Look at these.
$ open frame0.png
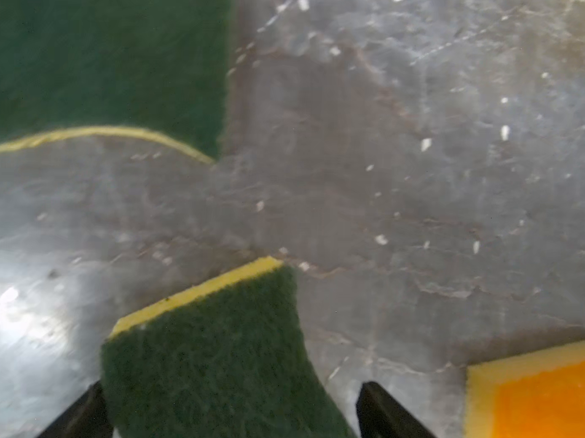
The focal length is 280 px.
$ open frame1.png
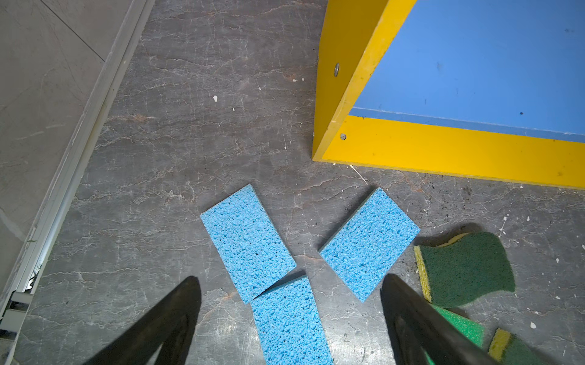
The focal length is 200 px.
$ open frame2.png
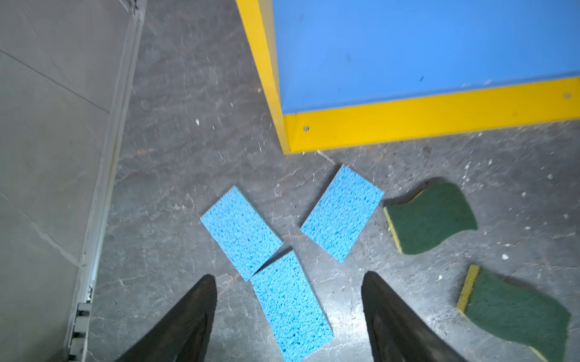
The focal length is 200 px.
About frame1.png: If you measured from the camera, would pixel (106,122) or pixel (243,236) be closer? Pixel (243,236).
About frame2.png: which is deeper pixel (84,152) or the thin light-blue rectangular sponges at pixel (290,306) Pixel (84,152).
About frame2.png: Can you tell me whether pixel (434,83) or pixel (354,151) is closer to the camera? Pixel (434,83).
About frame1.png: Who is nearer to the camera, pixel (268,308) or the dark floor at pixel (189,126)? Pixel (268,308).
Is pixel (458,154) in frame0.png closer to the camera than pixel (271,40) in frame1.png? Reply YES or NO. YES.
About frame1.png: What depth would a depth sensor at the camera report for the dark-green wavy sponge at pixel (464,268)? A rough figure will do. 259 millimetres.
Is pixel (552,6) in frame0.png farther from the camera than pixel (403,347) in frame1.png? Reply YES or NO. YES.
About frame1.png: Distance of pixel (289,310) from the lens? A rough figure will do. 248 millimetres.
